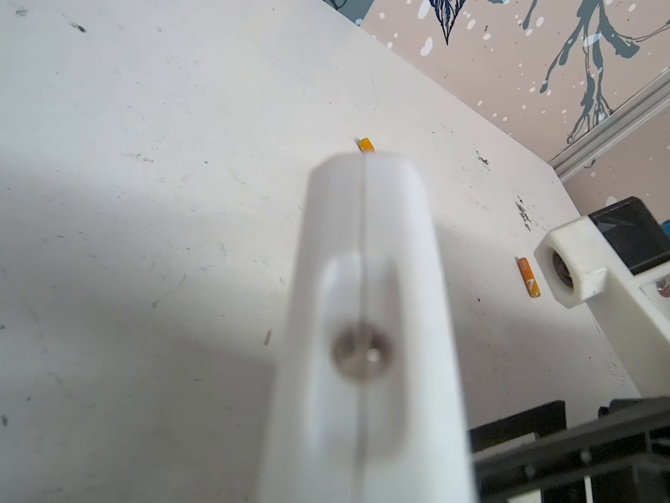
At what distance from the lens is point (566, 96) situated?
2.196ft

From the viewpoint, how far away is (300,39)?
0.373 m

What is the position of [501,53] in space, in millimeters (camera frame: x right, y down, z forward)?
(284, -315, 588)

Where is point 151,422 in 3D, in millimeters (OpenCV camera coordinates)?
(-65, 57, 153)

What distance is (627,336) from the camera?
0.149 meters

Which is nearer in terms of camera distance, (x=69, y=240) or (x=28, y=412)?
(x=28, y=412)

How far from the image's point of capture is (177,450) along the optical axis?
0.154m

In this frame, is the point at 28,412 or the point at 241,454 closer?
the point at 28,412

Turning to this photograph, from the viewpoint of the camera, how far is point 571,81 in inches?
25.31

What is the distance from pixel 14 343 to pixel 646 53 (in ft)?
2.954

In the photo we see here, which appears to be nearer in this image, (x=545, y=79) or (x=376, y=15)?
(x=376, y=15)

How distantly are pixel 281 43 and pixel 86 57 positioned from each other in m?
0.177

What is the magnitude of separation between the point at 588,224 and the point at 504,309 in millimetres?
202

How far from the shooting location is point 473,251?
14.27 inches

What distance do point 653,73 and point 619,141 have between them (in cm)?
13.1

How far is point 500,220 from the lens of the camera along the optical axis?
444 mm

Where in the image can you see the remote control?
(365, 297)

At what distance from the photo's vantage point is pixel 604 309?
15.8 centimetres
